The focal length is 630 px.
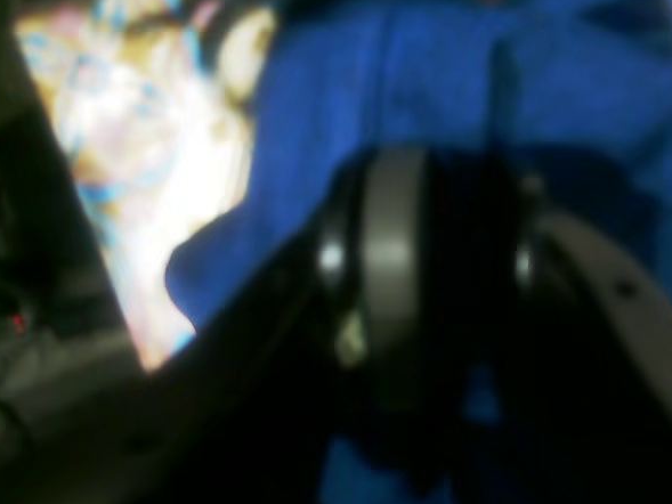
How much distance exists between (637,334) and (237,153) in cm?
15.4

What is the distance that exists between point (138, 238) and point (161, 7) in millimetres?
76

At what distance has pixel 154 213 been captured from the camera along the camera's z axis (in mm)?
220

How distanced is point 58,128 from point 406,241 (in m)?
0.179

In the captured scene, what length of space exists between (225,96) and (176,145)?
0.081 feet

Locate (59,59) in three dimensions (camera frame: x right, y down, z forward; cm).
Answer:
(-9.1, -6.5, 22.6)

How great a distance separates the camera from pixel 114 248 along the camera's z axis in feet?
0.760

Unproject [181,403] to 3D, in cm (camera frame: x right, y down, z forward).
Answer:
(-1.5, 1.6, 6.9)

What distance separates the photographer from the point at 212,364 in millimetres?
76

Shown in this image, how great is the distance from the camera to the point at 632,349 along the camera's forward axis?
0.212ft

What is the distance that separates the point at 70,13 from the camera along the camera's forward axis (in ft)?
0.722

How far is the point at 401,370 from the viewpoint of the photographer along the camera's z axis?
99 millimetres

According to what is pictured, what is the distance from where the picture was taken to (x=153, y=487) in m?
0.057

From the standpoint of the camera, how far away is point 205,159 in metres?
0.207

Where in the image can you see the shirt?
(626, 156)
